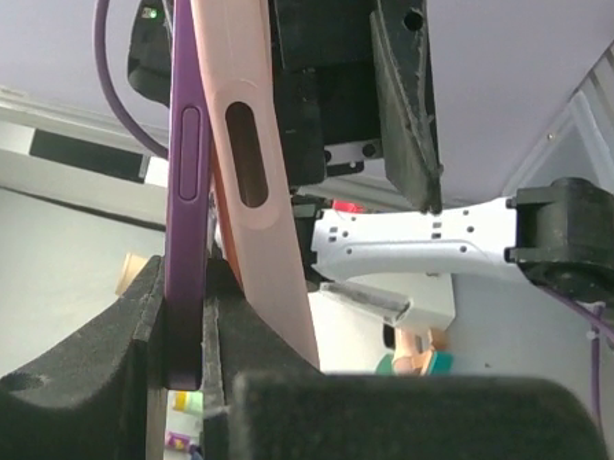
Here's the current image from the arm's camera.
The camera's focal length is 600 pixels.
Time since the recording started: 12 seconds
Which lies at the greater depth: the pink case @ [246, 96] or point [69, 327]?
=> Point [69, 327].
What's the camera's distance to the purple phone @ [187, 179]?
=> 4.4 inches.
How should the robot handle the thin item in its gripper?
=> Grip it gently but firmly by its sides.
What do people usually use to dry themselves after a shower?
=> A towel
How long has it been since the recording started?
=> 12 seconds
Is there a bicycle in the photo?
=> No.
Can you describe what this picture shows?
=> A close-up from a gripper camera shows a slim purple object and a pale pink case with a slot held between dark fingers, with a white-and-black robot arm and some small items in the background.
Estimate the distance that separates the purple phone @ [187, 179] and the pink case @ [246, 96].
=> 0.8 inches.
